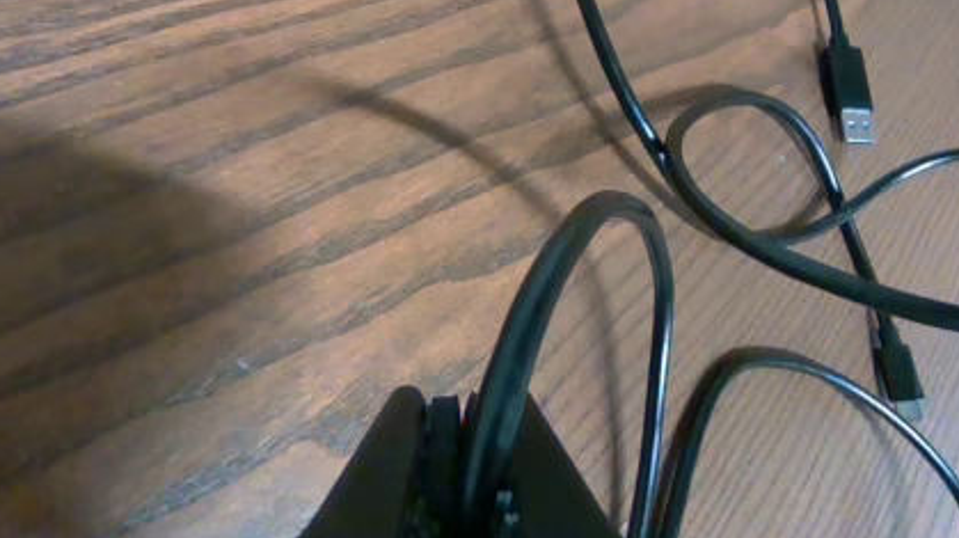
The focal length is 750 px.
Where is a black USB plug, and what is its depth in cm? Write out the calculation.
Position in the image: (841, 58)
Endpoints: (838, 41), (855, 142)
Span in pixels = √((855 − 838)² + (142 − 41)²) = 102 px
Actual span ≈ 4.1 cm
Depth = focal length × actual span / span in pixels = 750 × 4.1 / 102 = 30.1 cm
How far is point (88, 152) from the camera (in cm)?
12.4
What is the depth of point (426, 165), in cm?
16.5
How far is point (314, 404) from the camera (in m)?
0.135
